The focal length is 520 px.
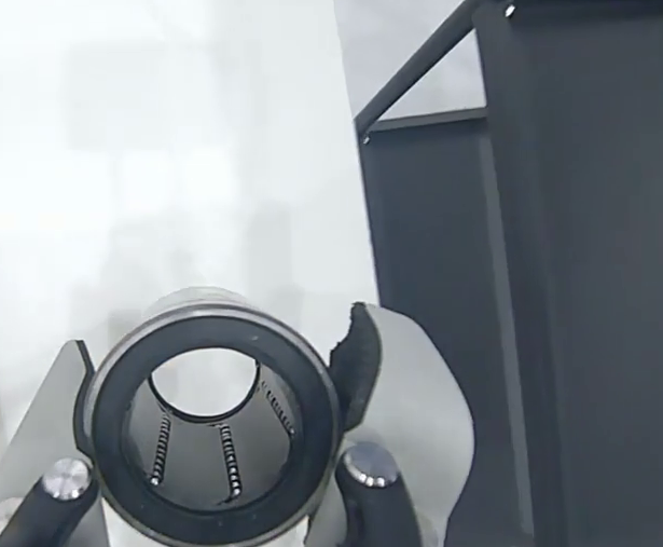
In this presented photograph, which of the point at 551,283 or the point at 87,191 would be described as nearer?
the point at 87,191

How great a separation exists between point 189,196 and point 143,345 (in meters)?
0.135

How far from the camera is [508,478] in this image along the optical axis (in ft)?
2.945

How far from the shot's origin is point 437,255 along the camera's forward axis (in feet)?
2.998

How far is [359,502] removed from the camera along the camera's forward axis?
0.259 ft

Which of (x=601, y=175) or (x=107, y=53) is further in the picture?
(x=601, y=175)

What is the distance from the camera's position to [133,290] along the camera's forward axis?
210 mm

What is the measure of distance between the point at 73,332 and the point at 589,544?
526 mm

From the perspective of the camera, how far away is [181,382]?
214 millimetres

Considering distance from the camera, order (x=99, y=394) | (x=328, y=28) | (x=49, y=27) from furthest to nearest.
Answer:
(x=328, y=28)
(x=49, y=27)
(x=99, y=394)

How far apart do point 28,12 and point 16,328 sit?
0.132 metres

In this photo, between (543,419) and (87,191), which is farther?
(543,419)

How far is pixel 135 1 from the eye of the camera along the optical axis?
21.7cm

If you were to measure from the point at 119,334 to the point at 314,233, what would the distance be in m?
0.097

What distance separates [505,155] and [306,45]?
1.075 ft

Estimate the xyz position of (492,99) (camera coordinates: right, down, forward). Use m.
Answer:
(0.138, -0.152, 0.527)

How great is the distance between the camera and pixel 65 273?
0.201 m

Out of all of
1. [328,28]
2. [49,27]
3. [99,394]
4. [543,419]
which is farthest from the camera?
[543,419]

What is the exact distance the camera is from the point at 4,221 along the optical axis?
194mm

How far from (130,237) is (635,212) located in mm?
505

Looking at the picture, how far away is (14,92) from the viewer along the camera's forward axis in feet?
0.650

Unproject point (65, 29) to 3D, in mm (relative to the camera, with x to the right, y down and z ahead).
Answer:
(-109, -102, 206)

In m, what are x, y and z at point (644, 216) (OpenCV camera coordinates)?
(0.287, -0.049, 0.563)
